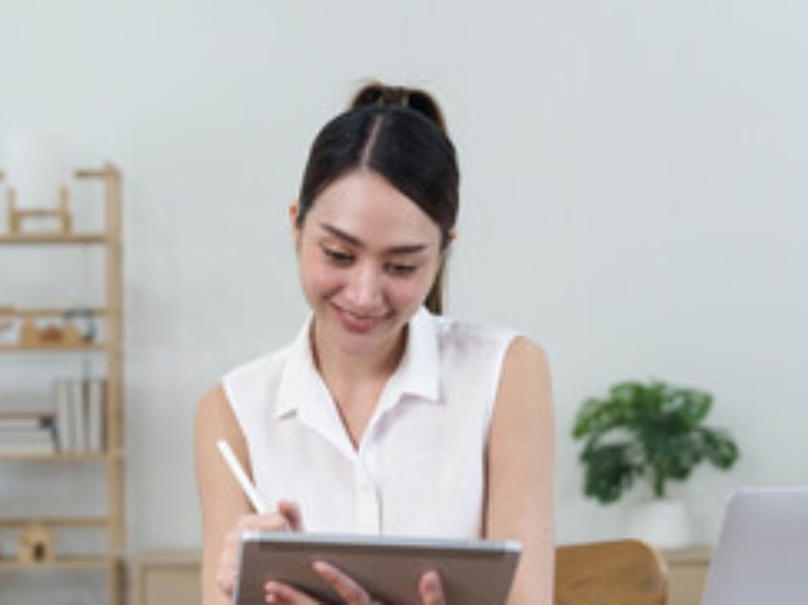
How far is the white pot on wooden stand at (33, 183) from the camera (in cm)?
484.0
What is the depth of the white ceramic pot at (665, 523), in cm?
492.6
